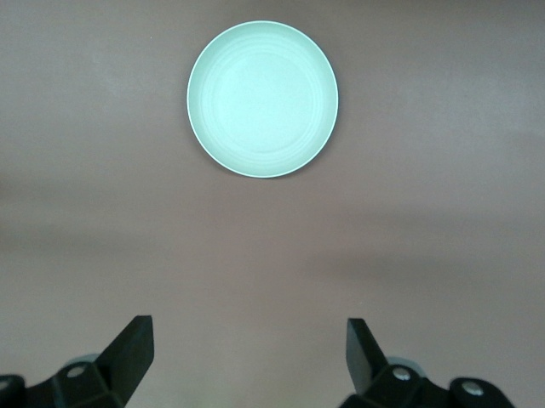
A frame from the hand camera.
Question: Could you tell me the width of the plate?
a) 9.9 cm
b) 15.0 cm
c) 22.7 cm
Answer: c) 22.7 cm

